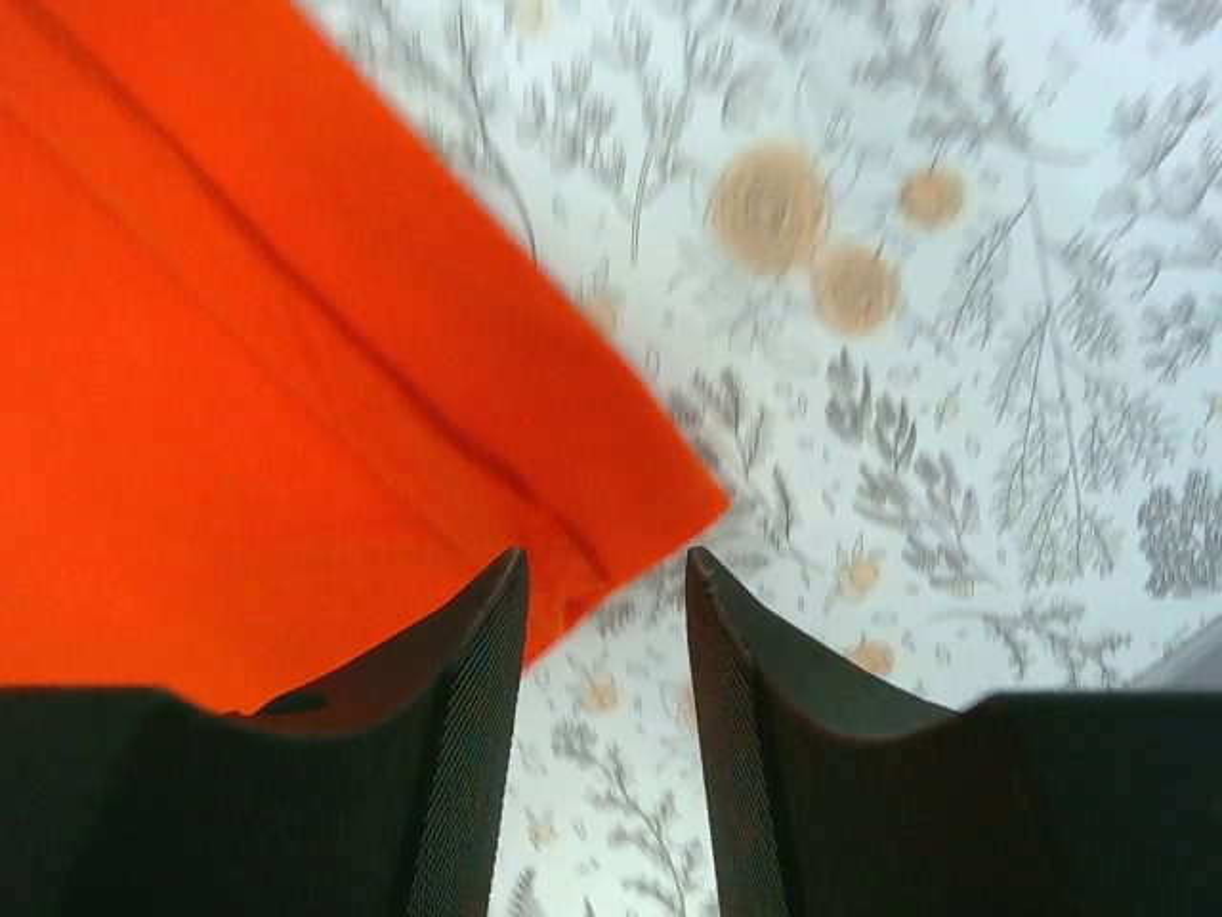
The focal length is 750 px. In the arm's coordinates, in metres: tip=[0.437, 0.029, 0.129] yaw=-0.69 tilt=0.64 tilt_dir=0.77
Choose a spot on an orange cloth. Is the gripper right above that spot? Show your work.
Orange cloth: pixel (298, 390)
Spot straight below the gripper: (580, 448)
Gap right in the picture ≈ -0.093 m
Gap up in the picture ≈ 0.020 m
Picture right, in the arm's axes = (cos(yaw), sin(yaw)) = (cos(-0.69), sin(-0.69)) = (0.771, -0.637)
Picture up, in the arm's axes = (-sin(yaw), cos(yaw)) = (0.637, 0.771)
Move = gap right · picture right + gap up · picture up = -0.093 · (0.771, -0.637) + 0.020 · (0.637, 0.771) = (-0.059, 0.075) m
Target = tip + move = (0.437, 0.029) + (-0.059, 0.075) = (0.378, 0.104) m
Distance to move = √((-0.059)² + 0.075²) = 0.095 m
Lined up (within 0.02 m)? 0.095 ≥ 0.02, so no
